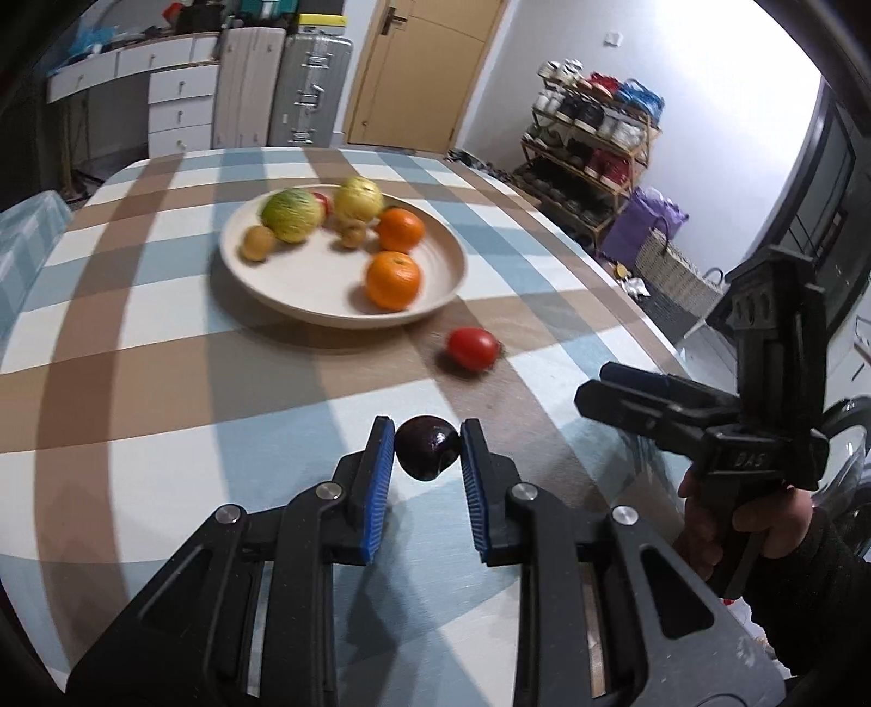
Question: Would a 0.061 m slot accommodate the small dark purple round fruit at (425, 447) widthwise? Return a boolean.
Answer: true

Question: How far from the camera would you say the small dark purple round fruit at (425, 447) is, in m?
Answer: 0.117 m

